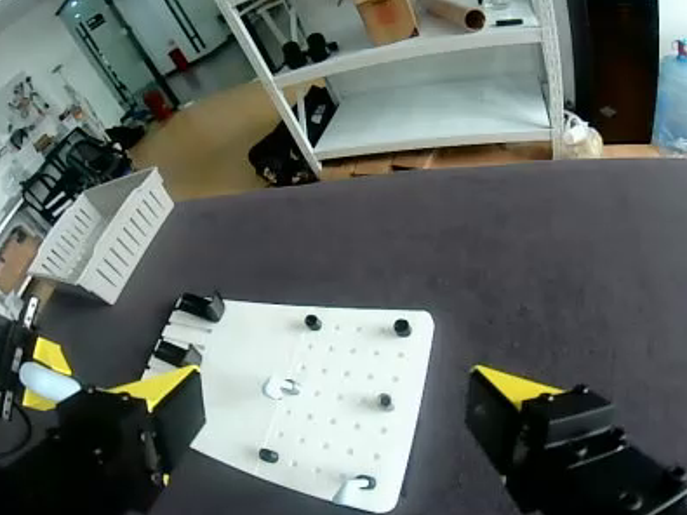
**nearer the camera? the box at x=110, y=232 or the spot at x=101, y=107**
The box at x=110, y=232.

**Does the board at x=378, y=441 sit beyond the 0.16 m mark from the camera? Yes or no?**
Yes.

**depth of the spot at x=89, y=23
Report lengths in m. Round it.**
2.7 m.

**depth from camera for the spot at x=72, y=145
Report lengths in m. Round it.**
2.5 m.

